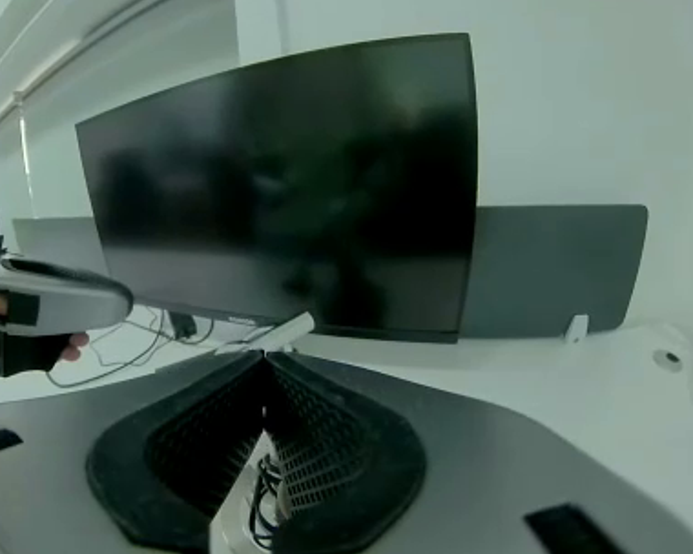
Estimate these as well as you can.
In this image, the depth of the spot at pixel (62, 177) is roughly 32.9 inches.
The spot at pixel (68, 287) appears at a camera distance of 4.3 inches.
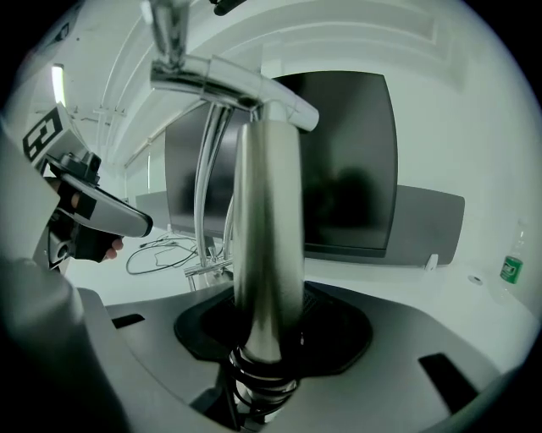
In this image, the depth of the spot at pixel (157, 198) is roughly 25.9 inches.
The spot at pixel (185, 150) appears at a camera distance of 11.5 inches.
